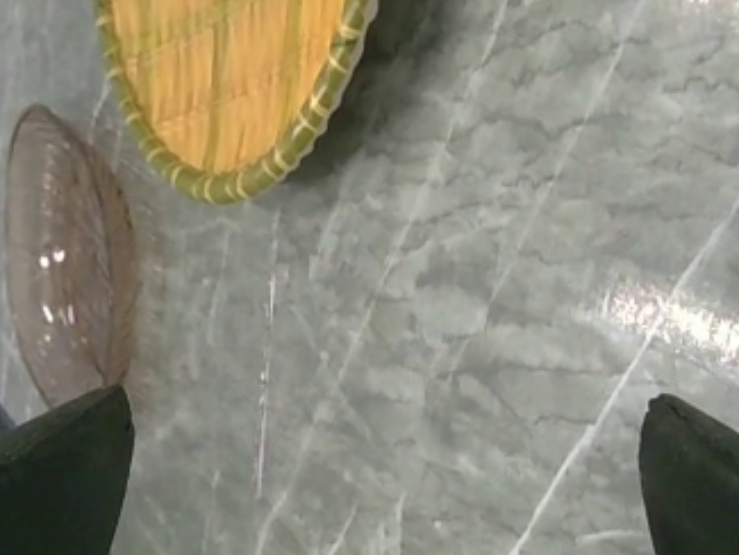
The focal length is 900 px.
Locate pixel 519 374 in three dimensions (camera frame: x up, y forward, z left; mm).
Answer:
(-23, 210, -36)

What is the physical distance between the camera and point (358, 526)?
272mm

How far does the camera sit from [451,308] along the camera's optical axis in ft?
0.750

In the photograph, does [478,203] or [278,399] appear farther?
[278,399]

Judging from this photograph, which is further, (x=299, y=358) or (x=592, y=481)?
(x=299, y=358)

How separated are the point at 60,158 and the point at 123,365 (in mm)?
117

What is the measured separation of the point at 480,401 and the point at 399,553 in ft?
0.205

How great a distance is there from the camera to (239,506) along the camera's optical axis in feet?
1.097

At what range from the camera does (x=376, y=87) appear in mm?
245

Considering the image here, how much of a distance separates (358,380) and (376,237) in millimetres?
44

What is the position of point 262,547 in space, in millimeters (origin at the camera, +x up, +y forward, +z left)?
(-98, 324, 39)

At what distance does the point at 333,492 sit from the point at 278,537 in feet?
0.148

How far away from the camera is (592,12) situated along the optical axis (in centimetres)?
18.5

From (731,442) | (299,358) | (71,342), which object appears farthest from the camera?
(71,342)

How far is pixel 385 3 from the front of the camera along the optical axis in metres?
0.238

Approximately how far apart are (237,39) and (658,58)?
0.150 metres

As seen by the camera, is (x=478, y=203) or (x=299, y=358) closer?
(x=478, y=203)

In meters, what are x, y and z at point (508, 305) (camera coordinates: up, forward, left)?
(-0.007, 0.211, -0.033)

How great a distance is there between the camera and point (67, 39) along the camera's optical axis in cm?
43.2

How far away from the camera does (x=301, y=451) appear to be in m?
0.295

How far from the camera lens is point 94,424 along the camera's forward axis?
134 millimetres

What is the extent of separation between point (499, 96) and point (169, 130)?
14.0 cm

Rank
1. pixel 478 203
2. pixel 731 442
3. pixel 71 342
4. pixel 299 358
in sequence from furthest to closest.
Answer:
1. pixel 71 342
2. pixel 299 358
3. pixel 478 203
4. pixel 731 442
